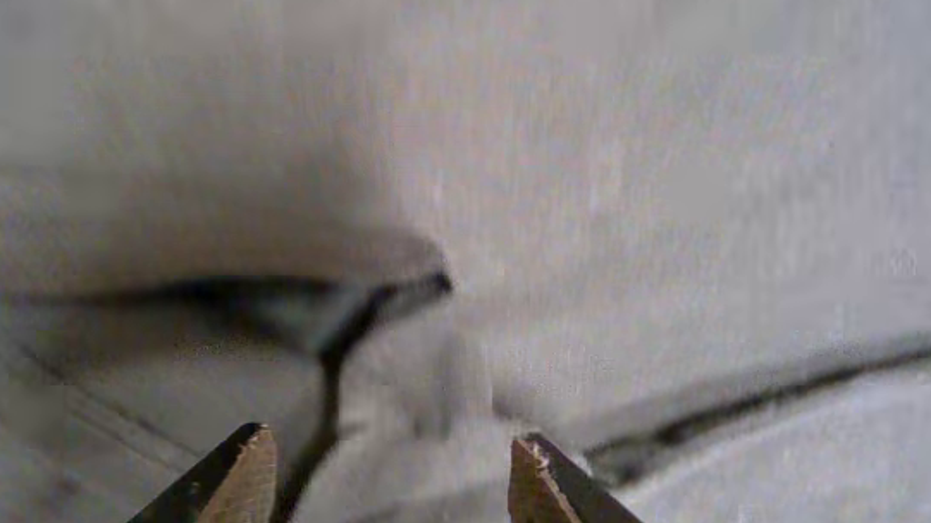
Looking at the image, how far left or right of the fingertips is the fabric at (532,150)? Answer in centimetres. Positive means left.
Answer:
-4.1
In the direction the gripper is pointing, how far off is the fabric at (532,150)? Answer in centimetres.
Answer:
9.4
